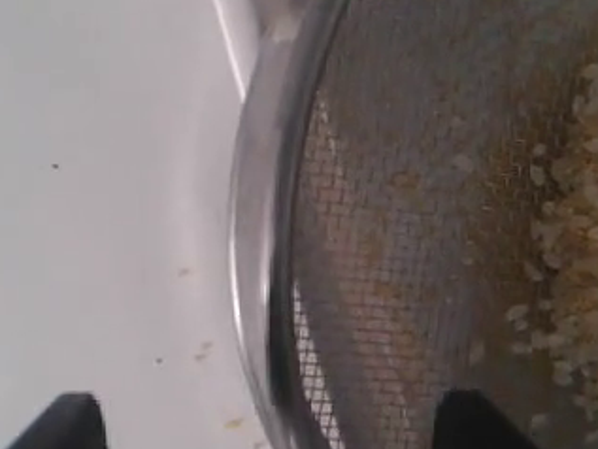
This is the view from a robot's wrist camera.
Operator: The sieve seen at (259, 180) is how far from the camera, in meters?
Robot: ~0.197 m
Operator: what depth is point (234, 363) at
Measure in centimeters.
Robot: ~20.7 cm
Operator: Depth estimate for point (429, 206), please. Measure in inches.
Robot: ~8.1 in
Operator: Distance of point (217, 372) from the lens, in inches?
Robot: ~8.1 in
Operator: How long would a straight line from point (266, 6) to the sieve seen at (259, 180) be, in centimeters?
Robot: ~3.7 cm
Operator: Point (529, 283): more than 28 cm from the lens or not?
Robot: no
